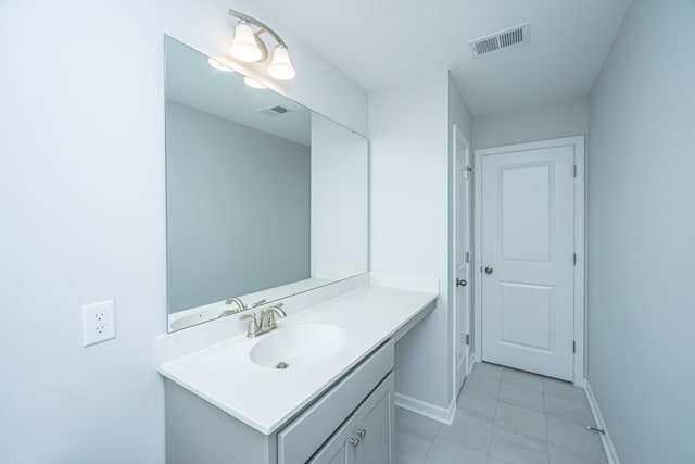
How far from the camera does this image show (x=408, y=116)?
2121 millimetres

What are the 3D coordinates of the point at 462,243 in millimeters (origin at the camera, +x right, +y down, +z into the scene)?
(930, 97, 2379)

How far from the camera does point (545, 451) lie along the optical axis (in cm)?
173

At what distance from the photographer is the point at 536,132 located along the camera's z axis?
2.59 meters

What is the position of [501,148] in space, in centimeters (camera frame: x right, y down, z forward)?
(143, -78, 273)

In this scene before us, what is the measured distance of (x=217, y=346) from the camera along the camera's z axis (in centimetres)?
119

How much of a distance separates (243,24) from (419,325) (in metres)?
1.99

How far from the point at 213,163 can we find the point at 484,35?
160cm

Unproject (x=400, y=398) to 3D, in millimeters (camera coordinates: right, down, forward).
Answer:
(394, 1244, 2193)

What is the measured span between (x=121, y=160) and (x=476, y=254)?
2789 millimetres

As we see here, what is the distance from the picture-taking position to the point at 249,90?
1392 millimetres

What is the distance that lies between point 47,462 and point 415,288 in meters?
1.86

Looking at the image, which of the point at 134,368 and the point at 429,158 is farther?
the point at 429,158

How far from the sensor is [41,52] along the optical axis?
798 mm

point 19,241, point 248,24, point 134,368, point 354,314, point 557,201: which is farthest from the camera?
point 557,201

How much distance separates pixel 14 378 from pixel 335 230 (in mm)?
1532

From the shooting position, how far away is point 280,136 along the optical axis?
5.23 ft

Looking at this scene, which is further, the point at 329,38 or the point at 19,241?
the point at 329,38

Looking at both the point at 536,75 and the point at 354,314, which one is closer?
the point at 354,314

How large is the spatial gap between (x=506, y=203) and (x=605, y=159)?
0.90 meters

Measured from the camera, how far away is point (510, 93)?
7.70 feet

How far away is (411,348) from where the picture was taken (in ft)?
7.04

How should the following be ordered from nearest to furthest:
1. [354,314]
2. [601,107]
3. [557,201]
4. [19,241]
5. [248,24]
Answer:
[19,241] → [248,24] → [354,314] → [601,107] → [557,201]
